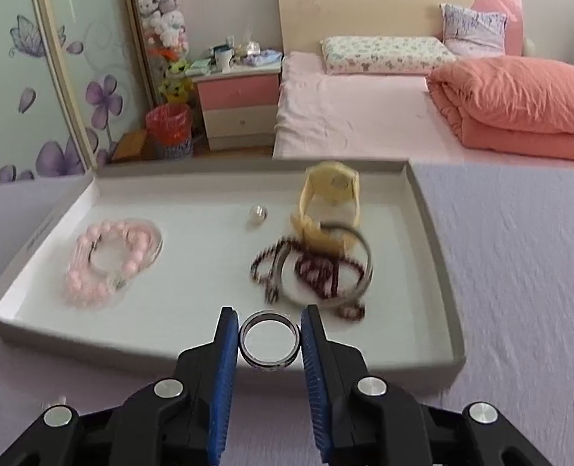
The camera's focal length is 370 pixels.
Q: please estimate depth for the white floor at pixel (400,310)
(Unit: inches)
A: Approximately 8.9 in.
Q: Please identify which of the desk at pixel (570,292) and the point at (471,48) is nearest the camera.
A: That would be the desk at pixel (570,292).
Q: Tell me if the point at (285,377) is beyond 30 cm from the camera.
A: no
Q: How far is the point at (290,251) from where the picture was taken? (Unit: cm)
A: It's roughly 27.3 cm from the lens.
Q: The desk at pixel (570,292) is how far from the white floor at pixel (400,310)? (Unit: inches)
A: I get 5.7 in.
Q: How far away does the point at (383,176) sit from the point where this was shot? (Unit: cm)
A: 32.2 cm or so.
